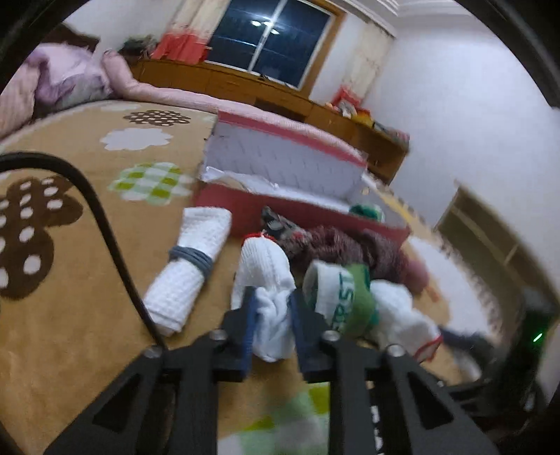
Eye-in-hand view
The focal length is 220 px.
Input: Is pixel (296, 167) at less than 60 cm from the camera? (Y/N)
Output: Y
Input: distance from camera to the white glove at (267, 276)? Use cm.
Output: 11.8 cm
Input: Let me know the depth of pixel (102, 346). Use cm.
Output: 8.0 cm
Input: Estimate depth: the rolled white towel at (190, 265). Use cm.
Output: 12.2 cm
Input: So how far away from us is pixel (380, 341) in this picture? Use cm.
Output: 13.6 cm
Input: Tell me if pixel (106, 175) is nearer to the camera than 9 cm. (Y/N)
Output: N
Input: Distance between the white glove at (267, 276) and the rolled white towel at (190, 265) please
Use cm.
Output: 4.6 cm
